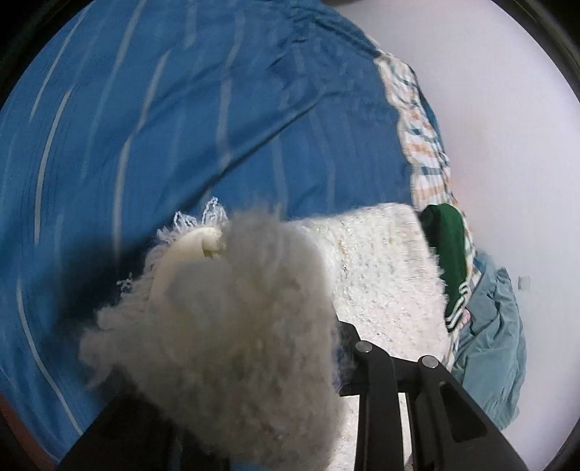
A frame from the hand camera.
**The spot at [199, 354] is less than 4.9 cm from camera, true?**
no

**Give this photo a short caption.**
Gripper over a pile of fabrics

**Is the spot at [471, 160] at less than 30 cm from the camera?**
no

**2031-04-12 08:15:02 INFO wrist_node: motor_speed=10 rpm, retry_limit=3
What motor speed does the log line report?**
The log line reports a motor speed of 10 rpm.

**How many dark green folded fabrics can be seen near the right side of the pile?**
There is one dark green fabric there.

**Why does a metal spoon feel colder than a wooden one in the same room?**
Metal conducts heat away from your hand faster than wood does.

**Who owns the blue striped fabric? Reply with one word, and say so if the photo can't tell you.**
Unknown

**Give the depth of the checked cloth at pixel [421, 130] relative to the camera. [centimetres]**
60.9

